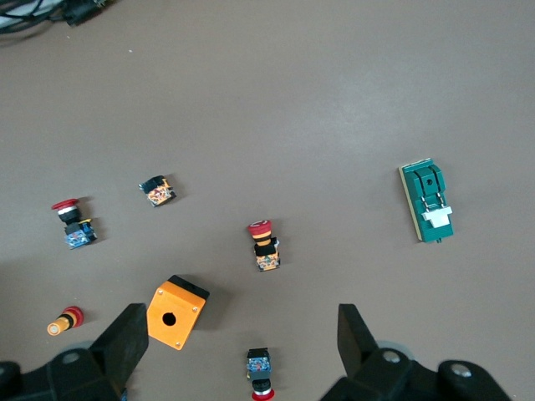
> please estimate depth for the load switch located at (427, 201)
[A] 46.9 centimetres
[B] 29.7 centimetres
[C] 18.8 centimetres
[A]
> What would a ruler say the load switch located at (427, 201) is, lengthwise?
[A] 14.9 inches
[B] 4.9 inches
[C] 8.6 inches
[B]
